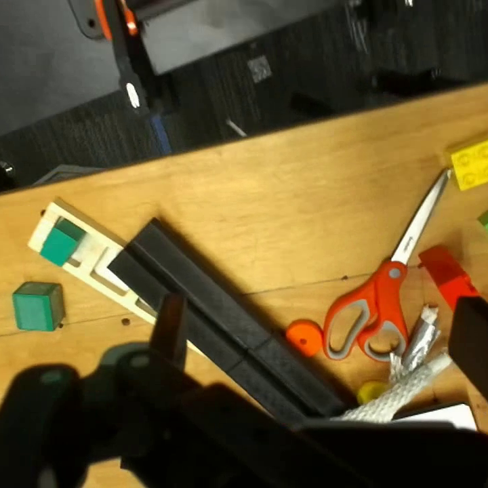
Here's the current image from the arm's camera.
Give your best guess for how wide the orange disc is. (Unit: mm) A rough figure will do. Tell me briefly.
36 millimetres or so.
The pale slatted wooden rack @ (x=90, y=272) is how far from the orange disc @ (x=306, y=337)? (Unit: mm) A rough figure will do. Tell me briefly.
Somewhere around 224 millimetres.
